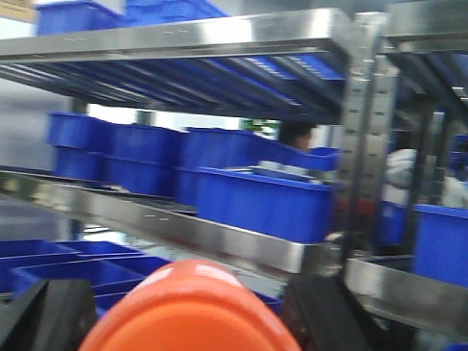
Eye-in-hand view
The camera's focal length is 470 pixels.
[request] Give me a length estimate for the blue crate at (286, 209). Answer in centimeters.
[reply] ~38.0 centimeters
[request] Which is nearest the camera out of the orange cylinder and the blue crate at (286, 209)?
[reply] the orange cylinder
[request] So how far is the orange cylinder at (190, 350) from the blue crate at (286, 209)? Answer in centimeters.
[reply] ~119.1 centimeters
